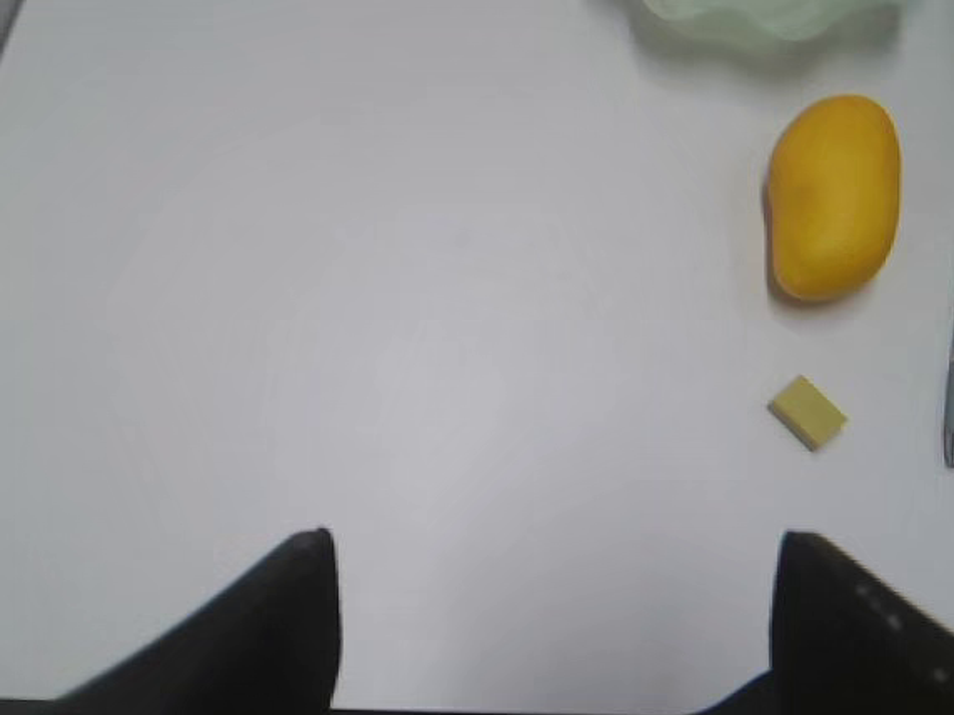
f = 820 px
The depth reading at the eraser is 39.9 centimeters.
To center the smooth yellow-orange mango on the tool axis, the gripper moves 14.3 centimeters right and 2.8 centimeters up.
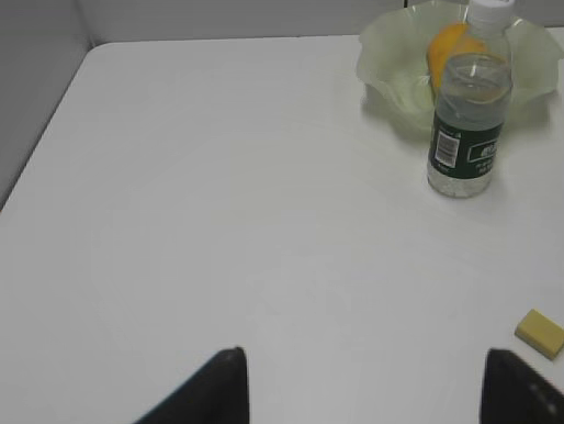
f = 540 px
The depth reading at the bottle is 40.7 centimeters.
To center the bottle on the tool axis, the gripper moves 8.9 centimeters right and 4.4 centimeters up.
